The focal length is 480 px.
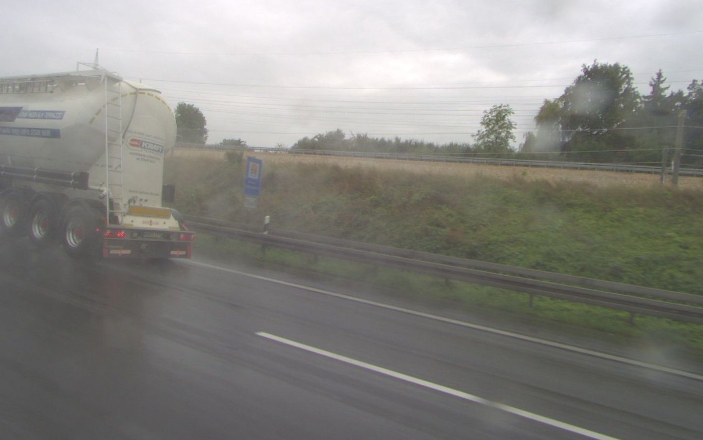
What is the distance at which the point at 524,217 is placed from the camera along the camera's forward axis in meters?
16.7

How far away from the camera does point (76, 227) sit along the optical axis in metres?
9.80

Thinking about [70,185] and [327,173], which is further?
[327,173]

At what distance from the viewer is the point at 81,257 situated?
9.15 metres

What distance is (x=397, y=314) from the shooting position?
27.4ft

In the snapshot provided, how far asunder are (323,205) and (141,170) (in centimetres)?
1049

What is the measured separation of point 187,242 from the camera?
9.94 m

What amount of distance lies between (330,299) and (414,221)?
8.19m

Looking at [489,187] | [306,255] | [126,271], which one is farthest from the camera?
[489,187]

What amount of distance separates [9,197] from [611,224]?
17.6 metres

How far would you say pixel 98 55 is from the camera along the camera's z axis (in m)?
8.91

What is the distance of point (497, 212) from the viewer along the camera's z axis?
17126mm

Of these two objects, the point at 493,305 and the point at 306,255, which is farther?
the point at 306,255

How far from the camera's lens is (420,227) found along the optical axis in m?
16.4

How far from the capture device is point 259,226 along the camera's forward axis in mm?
16471

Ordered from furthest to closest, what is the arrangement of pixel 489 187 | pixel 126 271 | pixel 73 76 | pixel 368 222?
pixel 489 187 → pixel 368 222 → pixel 73 76 → pixel 126 271

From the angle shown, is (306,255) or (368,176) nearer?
(306,255)

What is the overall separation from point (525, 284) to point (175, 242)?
7.77 metres

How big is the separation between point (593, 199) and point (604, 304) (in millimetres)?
7866

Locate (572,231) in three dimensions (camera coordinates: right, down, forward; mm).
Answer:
(6745, 350, 15038)

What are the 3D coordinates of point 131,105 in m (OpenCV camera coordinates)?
(-4.31, -2.15, 9.24)

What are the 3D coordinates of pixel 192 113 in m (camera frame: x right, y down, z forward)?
(-3.45, -2.22, 10.29)

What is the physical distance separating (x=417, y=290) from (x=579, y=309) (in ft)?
12.0
